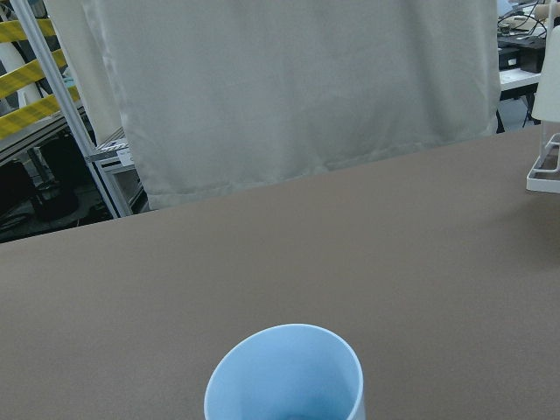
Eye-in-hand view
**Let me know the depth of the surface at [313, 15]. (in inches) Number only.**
41.7

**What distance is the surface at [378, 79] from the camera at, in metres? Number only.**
1.117

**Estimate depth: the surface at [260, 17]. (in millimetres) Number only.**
1056

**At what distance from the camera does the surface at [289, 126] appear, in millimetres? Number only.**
1164

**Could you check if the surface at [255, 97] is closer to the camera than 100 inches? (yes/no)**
yes

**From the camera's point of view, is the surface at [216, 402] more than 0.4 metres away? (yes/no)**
no

